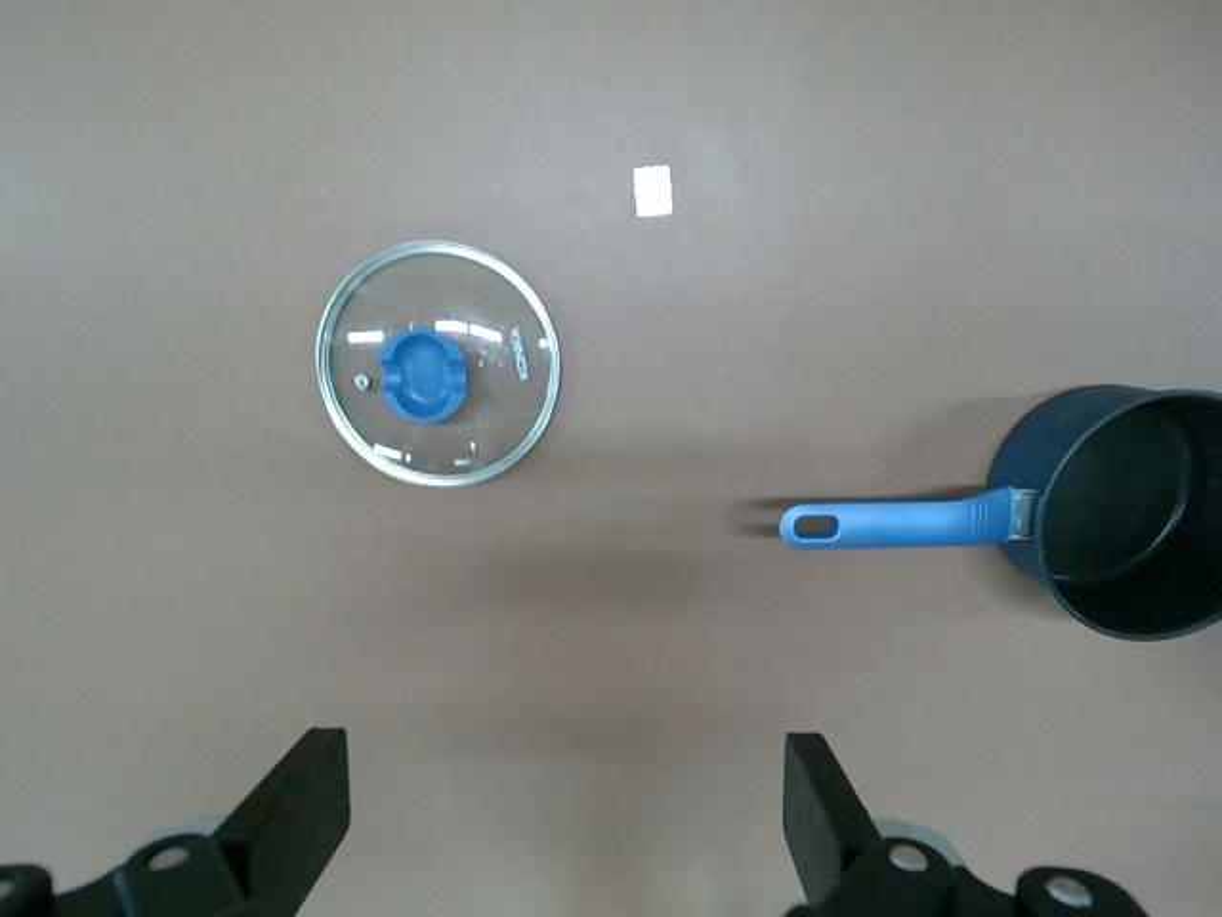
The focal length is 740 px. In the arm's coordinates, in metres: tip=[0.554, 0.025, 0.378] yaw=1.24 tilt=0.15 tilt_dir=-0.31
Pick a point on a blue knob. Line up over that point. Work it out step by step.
Blue knob: pixel (422, 362)
Spot straight below the gripper: (600, 425)
Error right in the image ≈ -0.111 m
Error up in the image ≈ 0.054 m
Image right, in the arm's axes = (cos(yaw), sin(yaw)) = (cos(1.24), sin(1.24)) = (0.325, 0.946)
Image up, in the arm's axes = (-sin(yaw), cos(yaw)) = (-0.946, 0.325)
Move = error right × image right + error up × image up = -0.111 × (0.325, 0.946) + 0.054 × (-0.946, 0.325) = (-0.087, -0.087) m
Goal = tip + move = (0.554, 0.025) + (-0.087, -0.087) = (0.467, -0.062) m
Distance to move = √((-0.087)² + (-0.087)²) = 0.123 m
Lined up to begin with (within 0.02 m)? 0.123 ≥ 0.02, so no
